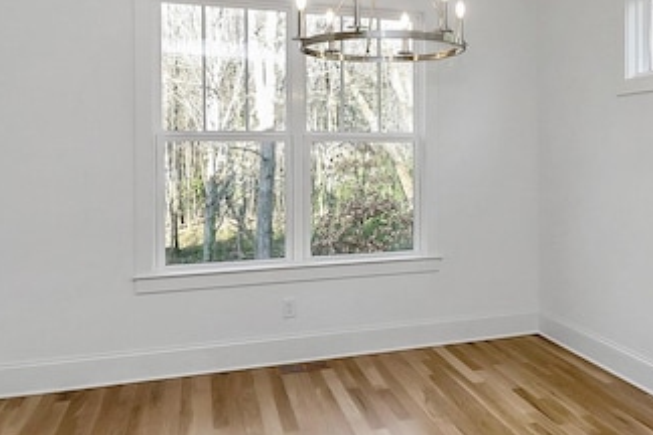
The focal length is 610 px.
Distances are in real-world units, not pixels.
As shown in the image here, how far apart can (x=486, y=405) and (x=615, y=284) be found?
112cm

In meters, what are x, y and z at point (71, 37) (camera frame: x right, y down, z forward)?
(-1.41, -1.04, 3.73)

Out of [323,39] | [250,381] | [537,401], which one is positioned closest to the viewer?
[323,39]

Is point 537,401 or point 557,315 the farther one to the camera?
point 557,315

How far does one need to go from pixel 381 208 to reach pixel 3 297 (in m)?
2.25

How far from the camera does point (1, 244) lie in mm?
3757

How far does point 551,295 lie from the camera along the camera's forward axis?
13.9 feet

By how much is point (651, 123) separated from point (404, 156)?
1.71 m

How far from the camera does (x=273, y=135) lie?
4.06 meters

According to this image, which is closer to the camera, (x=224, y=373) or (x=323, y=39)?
(x=323, y=39)

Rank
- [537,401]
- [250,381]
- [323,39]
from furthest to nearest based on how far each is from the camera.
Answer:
1. [250,381]
2. [537,401]
3. [323,39]

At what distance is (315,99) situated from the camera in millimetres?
4100

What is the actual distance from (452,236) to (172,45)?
2214 mm

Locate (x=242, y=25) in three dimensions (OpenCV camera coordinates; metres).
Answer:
(-0.51, -1.24, 3.98)

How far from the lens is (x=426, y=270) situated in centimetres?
425

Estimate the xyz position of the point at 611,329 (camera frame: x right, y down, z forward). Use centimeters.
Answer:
(176, 69, 355)

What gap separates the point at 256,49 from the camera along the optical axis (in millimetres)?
4008

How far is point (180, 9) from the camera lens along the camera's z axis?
3919 mm

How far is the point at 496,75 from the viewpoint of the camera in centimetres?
423

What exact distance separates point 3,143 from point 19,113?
19 cm

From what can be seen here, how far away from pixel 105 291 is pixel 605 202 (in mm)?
3042

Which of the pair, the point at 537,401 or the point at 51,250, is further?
the point at 51,250

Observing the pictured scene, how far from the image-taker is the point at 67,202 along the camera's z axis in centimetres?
380
